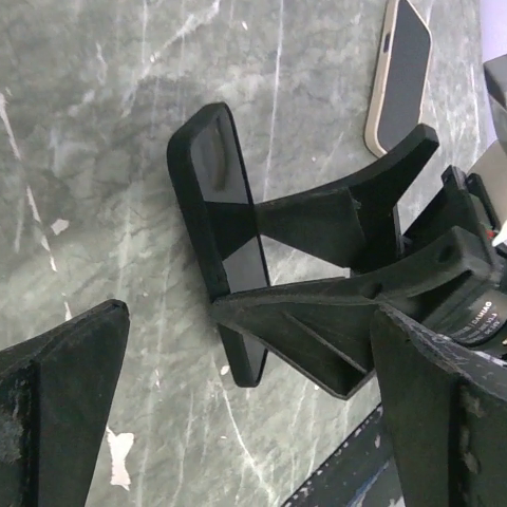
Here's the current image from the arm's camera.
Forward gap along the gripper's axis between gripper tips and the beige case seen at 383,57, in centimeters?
31.4 cm

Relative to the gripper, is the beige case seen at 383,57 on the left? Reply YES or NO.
NO

